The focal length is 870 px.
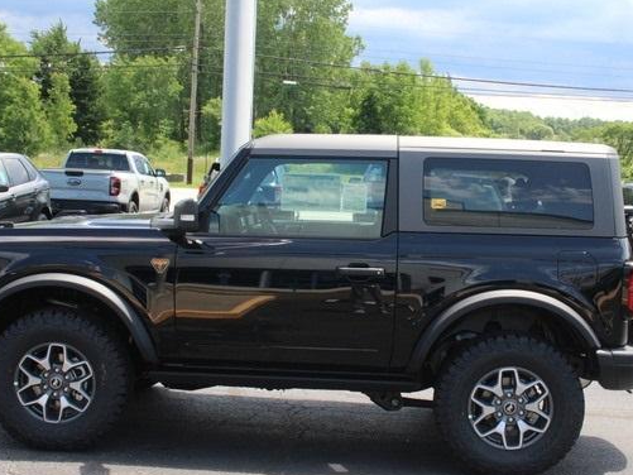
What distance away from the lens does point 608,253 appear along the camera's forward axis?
15.5 ft

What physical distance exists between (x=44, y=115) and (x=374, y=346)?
63.9 metres

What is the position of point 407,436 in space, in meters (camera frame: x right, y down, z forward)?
(0.59, 1.29, 5.64)

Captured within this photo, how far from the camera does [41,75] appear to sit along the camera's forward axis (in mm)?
77060

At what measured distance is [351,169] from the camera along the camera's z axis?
16.3 feet

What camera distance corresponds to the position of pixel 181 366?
16.3 feet

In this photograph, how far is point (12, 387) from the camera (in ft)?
16.2

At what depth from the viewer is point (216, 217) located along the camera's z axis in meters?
4.95

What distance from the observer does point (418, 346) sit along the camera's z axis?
4.76 m

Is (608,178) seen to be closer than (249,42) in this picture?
Yes

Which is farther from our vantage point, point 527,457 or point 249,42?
point 249,42

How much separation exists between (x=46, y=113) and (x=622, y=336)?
65930 mm

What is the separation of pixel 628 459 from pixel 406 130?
73773 millimetres

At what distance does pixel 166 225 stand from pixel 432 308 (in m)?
1.59

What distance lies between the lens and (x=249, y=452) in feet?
16.9

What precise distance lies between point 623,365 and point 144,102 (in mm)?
74816

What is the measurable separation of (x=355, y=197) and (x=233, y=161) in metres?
0.73

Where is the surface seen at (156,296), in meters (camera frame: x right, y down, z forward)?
(-0.90, 0.33, 4.89)

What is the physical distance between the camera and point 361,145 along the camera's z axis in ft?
16.4

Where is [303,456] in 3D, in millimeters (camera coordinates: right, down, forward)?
(-75, 1296, 5125)
